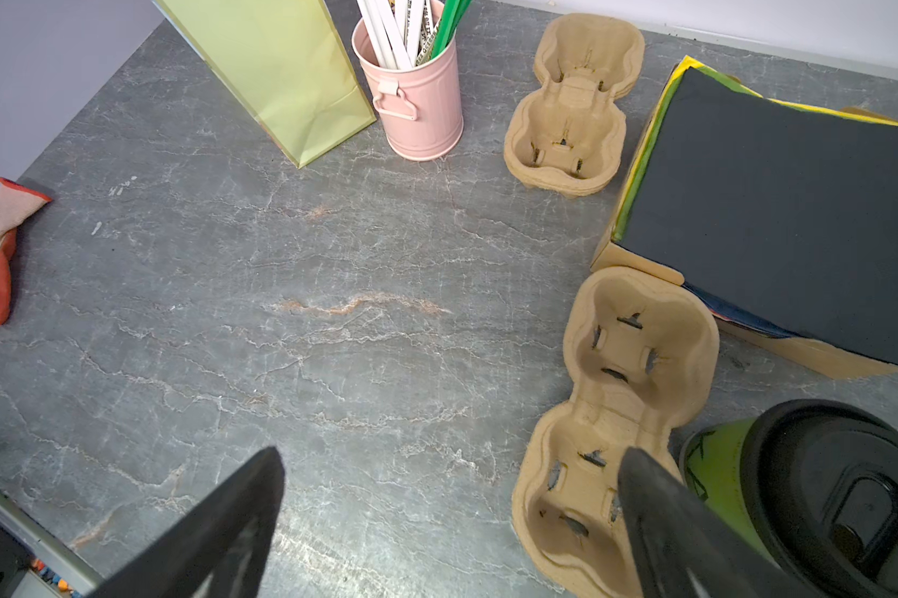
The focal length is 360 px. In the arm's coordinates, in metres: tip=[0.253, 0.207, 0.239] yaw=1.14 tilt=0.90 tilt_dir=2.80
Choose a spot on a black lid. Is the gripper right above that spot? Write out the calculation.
Black lid: pixel (854, 509)
Going straight down, the gripper lands at: (477, 449)
Error right in the picture ≈ 0.181 m
Error up in the picture ≈ -0.023 m
Picture right, in the arm's axes = (cos(yaw), sin(yaw)) = (cos(1.14), sin(1.14)) = (0.418, 0.909)
Picture up, in the arm's axes = (-sin(yaw), cos(yaw)) = (-0.909, 0.418)
Move = error right × picture right + error up × picture up = 0.181 × (0.418, 0.909) + (-0.023) × (-0.909, 0.418) = (0.097, 0.155) m
Target = tip + move = (0.253, 0.207) + (0.097, 0.155) = (0.350, 0.362) m
Distance to move = √(0.097² + 0.155²) = 0.183 m
Lined up (within 0.02 m)? 0.183 ≥ 0.02, so no
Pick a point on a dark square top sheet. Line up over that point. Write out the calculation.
Dark square top sheet: pixel (779, 202)
Going straight down, the gripper lands at: (477, 449)
Error right in the picture ≈ 0.258 m
Error up in the picture ≈ 0.173 m
Picture right, in the arm's axes = (cos(yaw), sin(yaw)) = (cos(1.14), sin(1.14)) = (0.418, 0.909)
Picture up, in the arm's axes = (-sin(yaw), cos(yaw)) = (-0.909, 0.418)
Move = error right × picture right + error up × picture up = 0.258 × (0.418, 0.909) + 0.173 × (-0.909, 0.418) = (-0.049, 0.307) m
Target = tip + move = (0.253, 0.207) + (-0.049, 0.307) = (0.204, 0.514) m
Distance to move = √((-0.049)² + 0.307²) = 0.311 m
Lined up before moving (within 0.02 m)? 0.311 ≥ 0.02, so no
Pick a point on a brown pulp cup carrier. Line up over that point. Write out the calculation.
Brown pulp cup carrier: pixel (567, 130)
Going straight down, the gripper lands at: (477, 449)
Error right in the picture ≈ 0.105 m
Error up in the picture ≈ 0.278 m
Picture right, in the arm's axes = (cos(yaw), sin(yaw)) = (cos(1.14), sin(1.14)) = (0.418, 0.909)
Picture up, in the arm's axes = (-sin(yaw), cos(yaw)) = (-0.909, 0.418)
Move = error right × picture right + error up × picture up = 0.105 × (0.418, 0.909) + 0.278 × (-0.909, 0.418) = (-0.209, 0.212) m
Target = tip + move = (0.253, 0.207) + (-0.209, 0.212) = (0.044, 0.419) m
Distance to move = √((-0.209)² + 0.212²) = 0.298 m
Lined up before moving (within 0.02 m)? 0.298 ≥ 0.02, so no
